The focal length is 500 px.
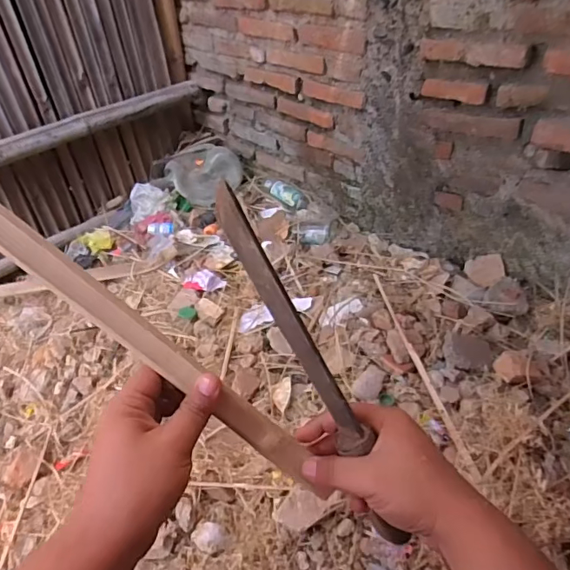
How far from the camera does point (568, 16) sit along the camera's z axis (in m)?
0.897

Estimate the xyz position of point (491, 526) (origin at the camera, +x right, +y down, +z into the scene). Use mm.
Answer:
(136, 159, 327)

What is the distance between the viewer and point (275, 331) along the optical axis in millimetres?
1120

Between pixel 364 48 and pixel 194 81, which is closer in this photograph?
pixel 364 48

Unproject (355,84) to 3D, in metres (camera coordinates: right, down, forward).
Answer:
(0.174, -0.491, 1.215)

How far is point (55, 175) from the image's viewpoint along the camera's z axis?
56.18 inches

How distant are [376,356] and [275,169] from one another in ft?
2.562

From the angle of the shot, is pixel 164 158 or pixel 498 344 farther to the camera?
pixel 164 158

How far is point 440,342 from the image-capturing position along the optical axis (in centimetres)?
101.6

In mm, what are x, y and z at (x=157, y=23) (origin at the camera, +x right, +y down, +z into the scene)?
(-386, -795, 1504)

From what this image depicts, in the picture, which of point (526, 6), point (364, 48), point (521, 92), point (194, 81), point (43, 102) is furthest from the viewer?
point (194, 81)

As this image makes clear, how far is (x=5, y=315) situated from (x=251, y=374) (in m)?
0.700

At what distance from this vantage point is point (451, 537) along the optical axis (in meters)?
0.334

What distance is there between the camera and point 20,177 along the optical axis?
136.6cm

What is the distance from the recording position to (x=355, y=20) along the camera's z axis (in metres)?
1.132

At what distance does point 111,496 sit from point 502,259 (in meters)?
1.122

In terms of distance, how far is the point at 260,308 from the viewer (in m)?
1.208

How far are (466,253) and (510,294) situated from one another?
6.78 inches

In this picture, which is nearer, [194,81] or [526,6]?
[526,6]

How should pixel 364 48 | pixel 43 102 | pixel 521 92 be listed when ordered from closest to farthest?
pixel 521 92
pixel 364 48
pixel 43 102

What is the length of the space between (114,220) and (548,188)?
1.213m

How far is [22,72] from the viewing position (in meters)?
1.289

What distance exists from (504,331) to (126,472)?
0.989m
